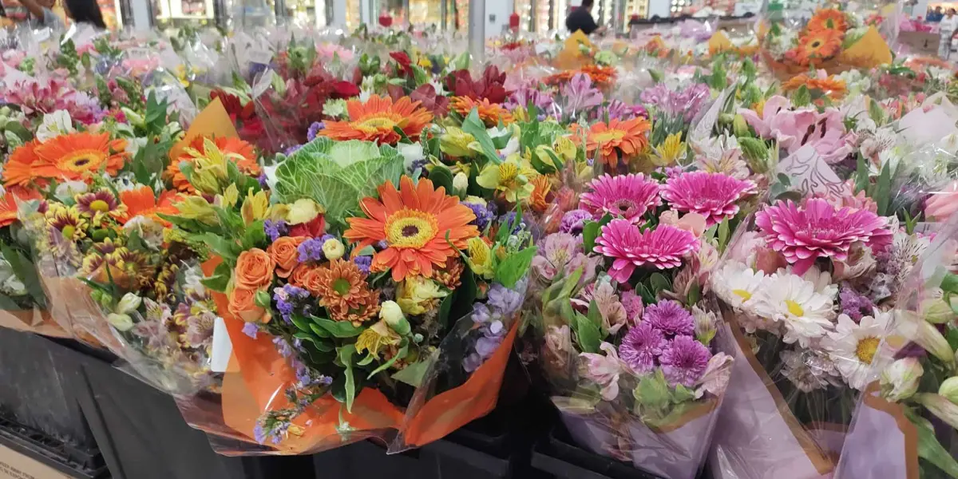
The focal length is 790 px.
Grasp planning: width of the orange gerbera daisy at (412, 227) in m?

0.100 m

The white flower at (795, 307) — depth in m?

0.576 m

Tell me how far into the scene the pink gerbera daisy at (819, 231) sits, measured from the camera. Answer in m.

0.613 m

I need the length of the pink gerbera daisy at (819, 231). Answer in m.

0.105 m

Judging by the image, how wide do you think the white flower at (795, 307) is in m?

0.061 m

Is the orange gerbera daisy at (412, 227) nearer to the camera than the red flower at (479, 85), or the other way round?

the orange gerbera daisy

